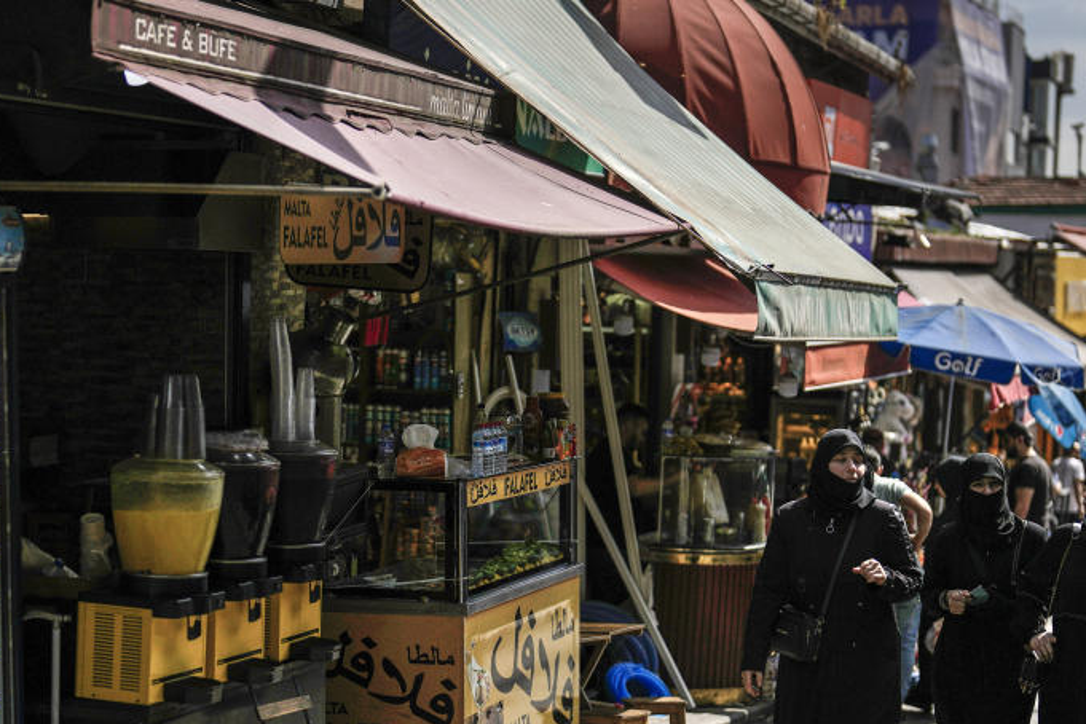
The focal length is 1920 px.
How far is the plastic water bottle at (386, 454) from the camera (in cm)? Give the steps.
Endpoints: (386, 426), (386, 477)
Actual span: about 23.0 cm
Apparent span = 477 - 426 = 51 px
Distance from the camera = focal length * actual span / apparent span = 1920 * 23.0 / 51 = 865.9 cm
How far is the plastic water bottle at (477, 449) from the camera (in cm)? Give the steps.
Endpoints: (479, 426), (479, 477)
Actual span: about 23.3 cm
Apparent span = 477 - 426 = 51 px
Distance from the camera = focal length * actual span / apparent span = 1920 * 23.3 / 51 = 877.2 cm
